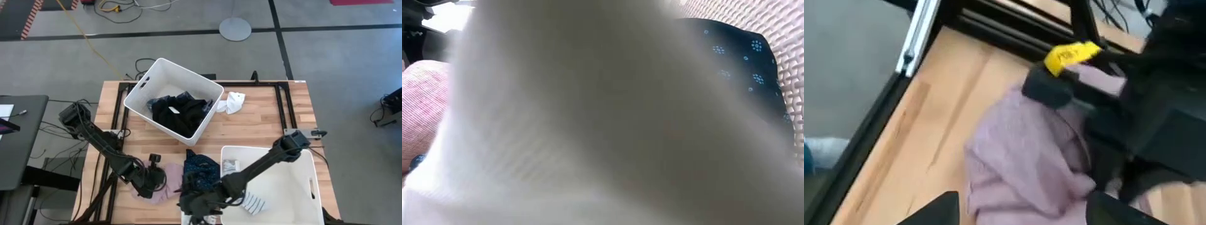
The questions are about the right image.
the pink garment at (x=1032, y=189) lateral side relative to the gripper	Right
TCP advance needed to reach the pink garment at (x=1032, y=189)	11.7 centimeters
